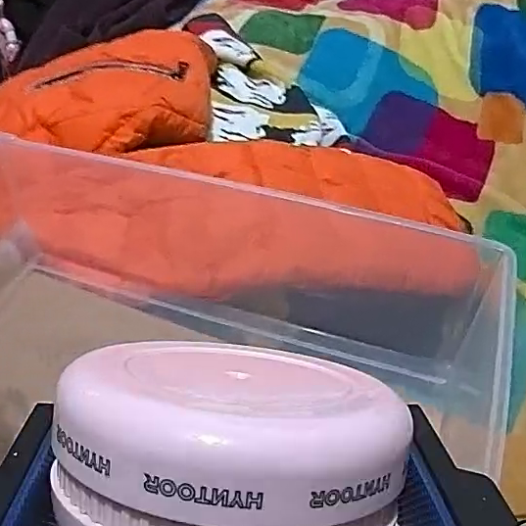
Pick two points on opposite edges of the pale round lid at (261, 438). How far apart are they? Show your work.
True size: about 5.3 cm
Edge pixels: (55, 422), (407, 450)
Size in pixels = sqrt((407 - 55)^2 + (450 - 422)^2) = 353 px
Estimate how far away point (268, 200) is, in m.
0.26
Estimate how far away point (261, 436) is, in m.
0.07
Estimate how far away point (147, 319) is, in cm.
30.2
